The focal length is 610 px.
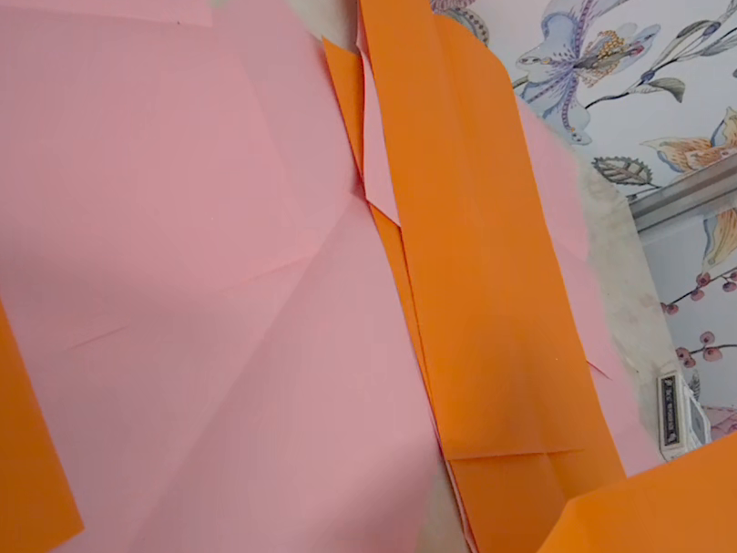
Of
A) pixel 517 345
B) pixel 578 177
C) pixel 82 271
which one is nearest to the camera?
pixel 82 271

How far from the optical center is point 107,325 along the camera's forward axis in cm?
17.2

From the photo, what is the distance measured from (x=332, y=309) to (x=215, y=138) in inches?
3.15

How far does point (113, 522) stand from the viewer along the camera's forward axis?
15.2cm

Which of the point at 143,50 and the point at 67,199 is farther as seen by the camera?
the point at 143,50

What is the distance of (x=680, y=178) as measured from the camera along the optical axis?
784 millimetres

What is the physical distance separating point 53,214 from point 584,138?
2.019 ft

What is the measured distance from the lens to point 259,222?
0.242 meters

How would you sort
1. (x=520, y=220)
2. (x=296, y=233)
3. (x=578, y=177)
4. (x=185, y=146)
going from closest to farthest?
(x=185, y=146), (x=296, y=233), (x=520, y=220), (x=578, y=177)

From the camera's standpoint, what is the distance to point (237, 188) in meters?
0.238

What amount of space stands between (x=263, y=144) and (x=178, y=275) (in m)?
0.083

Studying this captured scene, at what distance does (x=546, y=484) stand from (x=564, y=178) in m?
0.334

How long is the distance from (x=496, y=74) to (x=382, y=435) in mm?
347

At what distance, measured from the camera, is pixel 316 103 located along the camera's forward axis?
309 mm

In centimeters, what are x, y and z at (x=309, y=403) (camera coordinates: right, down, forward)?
(-2.3, 4.5, 22.7)

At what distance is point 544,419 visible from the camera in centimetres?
36.9

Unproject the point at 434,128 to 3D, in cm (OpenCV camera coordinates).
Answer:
(3.7, -8.3, 38.6)

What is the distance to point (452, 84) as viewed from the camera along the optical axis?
436 millimetres

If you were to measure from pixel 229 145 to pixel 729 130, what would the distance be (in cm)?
65.1

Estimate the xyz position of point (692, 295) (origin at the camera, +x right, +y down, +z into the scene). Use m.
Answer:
(0.378, 0.024, 0.778)

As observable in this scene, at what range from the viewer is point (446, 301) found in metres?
0.328

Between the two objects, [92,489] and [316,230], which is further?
[316,230]
